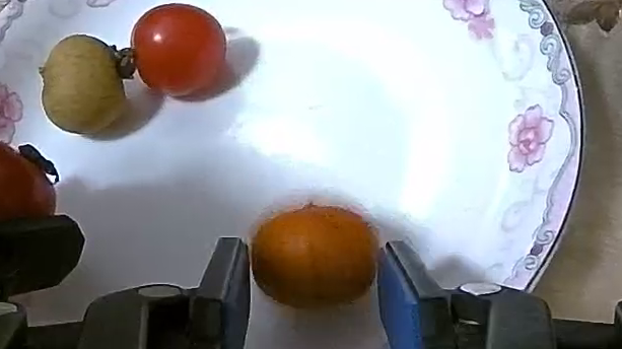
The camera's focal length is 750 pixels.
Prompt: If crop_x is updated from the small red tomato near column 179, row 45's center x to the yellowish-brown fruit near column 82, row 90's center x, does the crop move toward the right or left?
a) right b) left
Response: b)

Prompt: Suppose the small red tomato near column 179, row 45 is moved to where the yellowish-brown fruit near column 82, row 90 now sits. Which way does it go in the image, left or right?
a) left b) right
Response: a)

